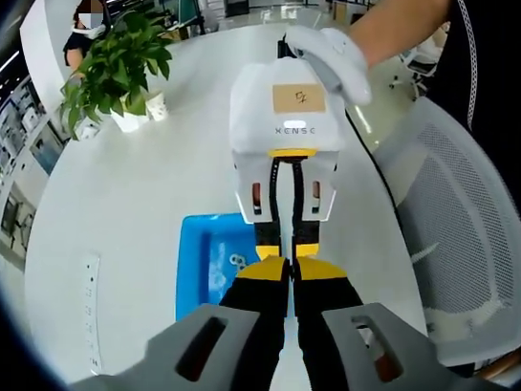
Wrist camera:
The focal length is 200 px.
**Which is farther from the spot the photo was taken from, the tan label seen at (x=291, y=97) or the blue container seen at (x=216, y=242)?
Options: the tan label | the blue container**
the blue container

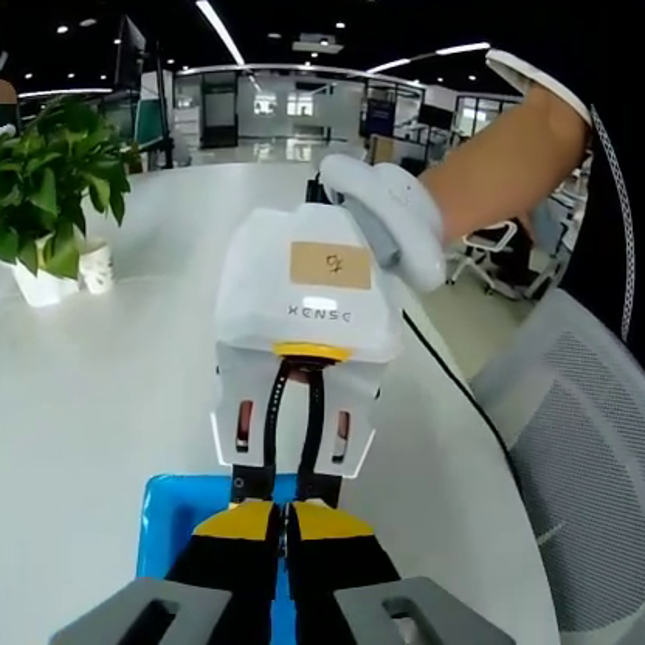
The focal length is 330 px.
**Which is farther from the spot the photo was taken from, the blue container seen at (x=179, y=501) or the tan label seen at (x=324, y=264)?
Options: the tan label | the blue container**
the blue container

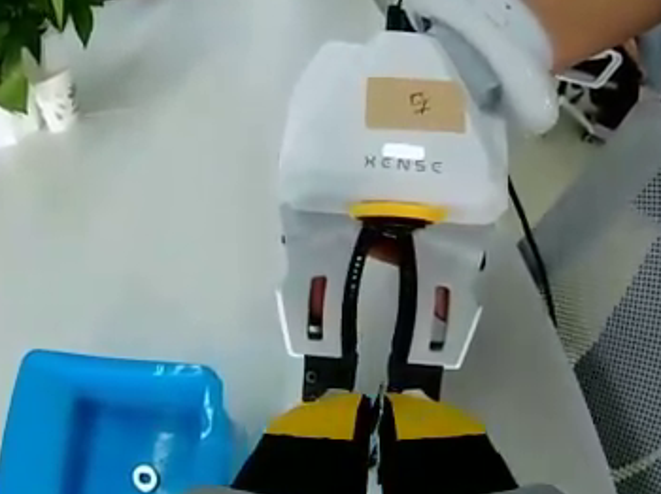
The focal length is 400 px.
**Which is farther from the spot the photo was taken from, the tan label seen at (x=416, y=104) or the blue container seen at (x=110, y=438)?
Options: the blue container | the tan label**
the blue container

